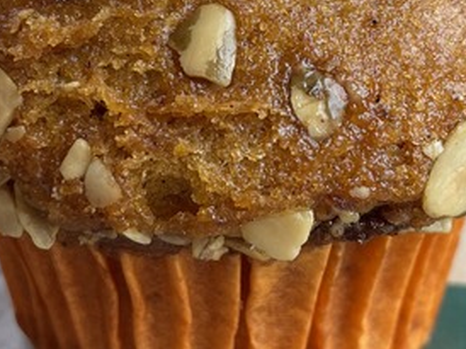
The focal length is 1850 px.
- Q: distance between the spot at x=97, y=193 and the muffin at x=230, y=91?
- 19 mm.
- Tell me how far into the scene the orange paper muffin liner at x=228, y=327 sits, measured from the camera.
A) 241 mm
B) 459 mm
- A)
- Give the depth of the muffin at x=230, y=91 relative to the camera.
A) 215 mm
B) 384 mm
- A)
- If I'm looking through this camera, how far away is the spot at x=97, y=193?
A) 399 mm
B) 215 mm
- B)
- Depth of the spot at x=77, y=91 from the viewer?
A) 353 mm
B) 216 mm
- B)
